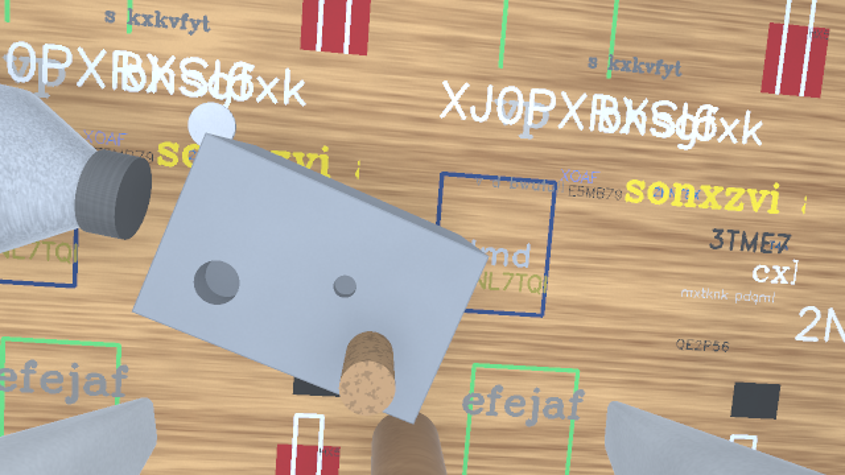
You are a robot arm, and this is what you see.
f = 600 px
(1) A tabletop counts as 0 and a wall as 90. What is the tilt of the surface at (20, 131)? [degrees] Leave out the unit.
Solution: 52
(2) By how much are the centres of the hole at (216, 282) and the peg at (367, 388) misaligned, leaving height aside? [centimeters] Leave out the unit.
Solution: 5.0
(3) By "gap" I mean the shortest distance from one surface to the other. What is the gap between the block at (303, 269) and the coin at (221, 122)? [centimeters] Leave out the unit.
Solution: 0.9
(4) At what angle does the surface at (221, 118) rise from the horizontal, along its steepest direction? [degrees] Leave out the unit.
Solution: 1
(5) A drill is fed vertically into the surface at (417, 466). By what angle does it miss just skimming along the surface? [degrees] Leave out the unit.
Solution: 0
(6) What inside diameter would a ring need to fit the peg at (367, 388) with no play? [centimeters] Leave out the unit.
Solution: 1.4
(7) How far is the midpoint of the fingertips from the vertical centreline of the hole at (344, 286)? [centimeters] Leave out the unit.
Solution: 2.2
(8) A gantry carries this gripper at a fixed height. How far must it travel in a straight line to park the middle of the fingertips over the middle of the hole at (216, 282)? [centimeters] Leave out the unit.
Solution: 5.3
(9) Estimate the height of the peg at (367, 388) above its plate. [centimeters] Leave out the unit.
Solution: 3.0
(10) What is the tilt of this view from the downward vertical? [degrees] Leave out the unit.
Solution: 7
